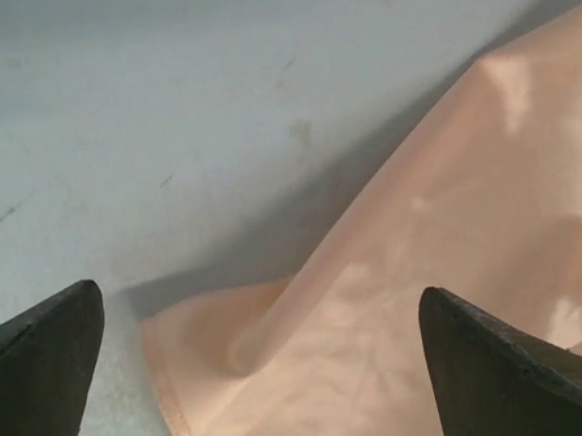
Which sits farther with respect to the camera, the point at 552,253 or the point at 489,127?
the point at 552,253

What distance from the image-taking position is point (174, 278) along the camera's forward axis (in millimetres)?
233

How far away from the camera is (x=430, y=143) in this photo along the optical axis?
0.927 ft

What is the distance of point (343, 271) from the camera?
27.9 cm

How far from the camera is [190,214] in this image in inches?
9.00

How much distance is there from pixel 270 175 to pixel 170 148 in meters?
0.047

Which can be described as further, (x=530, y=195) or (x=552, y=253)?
(x=552, y=253)

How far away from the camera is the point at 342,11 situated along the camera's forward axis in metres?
0.237

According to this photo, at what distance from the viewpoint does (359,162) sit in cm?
26.4

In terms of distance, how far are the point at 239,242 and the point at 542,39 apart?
0.631 ft

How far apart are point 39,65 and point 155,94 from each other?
0.135 feet

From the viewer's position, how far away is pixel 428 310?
142 mm

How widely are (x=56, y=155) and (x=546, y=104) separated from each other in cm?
25.8

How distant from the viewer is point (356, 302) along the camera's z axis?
0.289 metres

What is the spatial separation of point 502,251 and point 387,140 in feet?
0.385

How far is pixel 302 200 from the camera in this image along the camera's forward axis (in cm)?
25.4

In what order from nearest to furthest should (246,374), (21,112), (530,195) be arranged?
(21,112), (246,374), (530,195)

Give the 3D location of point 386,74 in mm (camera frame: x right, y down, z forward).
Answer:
(43, -65, 257)

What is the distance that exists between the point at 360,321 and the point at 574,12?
0.200 metres

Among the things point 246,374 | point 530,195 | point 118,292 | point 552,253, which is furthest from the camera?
point 552,253

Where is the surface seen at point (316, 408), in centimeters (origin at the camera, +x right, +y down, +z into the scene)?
(1.3, 10.2, 29.6)

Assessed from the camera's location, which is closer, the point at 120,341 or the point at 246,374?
the point at 120,341

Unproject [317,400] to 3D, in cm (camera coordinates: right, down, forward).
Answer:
(1.4, 9.7, 29.5)
